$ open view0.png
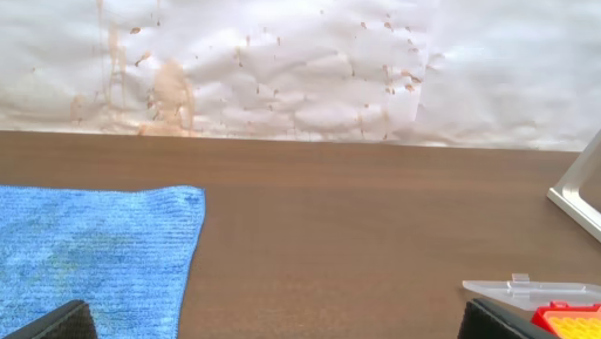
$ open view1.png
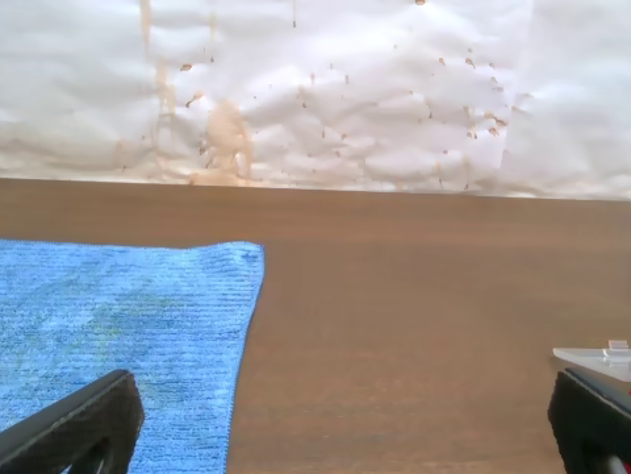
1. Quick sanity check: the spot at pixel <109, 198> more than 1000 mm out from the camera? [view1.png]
no
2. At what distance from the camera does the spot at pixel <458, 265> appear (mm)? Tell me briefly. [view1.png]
The spot at pixel <458, 265> sits about 457 mm away.
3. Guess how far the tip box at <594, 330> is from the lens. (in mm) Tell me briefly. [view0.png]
It's roughly 259 mm from the lens.
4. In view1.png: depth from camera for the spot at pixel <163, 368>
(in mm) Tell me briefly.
The depth is 317 mm.
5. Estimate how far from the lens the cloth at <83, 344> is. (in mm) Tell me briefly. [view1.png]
I'd say 337 mm.
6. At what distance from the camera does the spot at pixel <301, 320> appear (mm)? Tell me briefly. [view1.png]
Roughly 372 mm.
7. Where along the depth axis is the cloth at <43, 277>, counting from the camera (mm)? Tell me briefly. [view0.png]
The camera is 307 mm from the cloth at <43, 277>.
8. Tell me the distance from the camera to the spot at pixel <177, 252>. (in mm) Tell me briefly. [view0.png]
I'd say 354 mm.
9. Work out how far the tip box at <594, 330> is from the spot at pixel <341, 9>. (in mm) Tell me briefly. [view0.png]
It comes to 468 mm.
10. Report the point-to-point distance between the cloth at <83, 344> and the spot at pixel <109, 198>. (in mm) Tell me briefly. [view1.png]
roughly 284 mm
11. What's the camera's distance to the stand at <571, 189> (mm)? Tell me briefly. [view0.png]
Depth: 519 mm.
